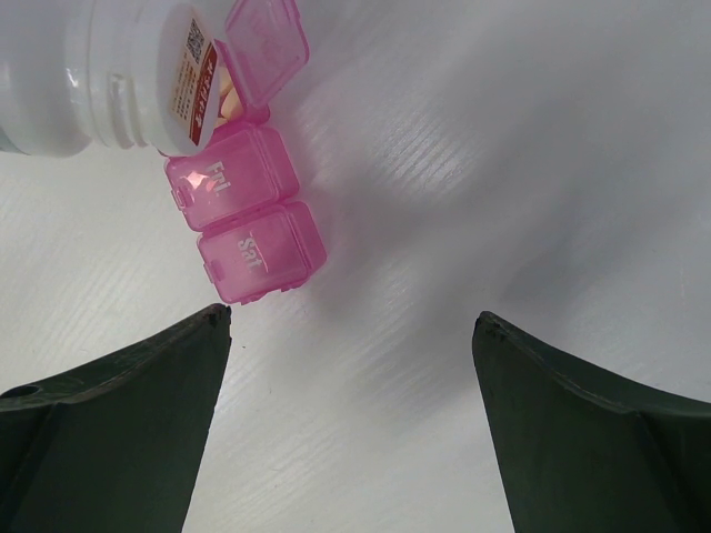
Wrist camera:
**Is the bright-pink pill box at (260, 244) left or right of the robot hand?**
Easy: left.

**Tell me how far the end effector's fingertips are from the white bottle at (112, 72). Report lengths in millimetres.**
The gap is 97 mm.

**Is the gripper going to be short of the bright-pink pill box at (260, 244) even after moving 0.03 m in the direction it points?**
No

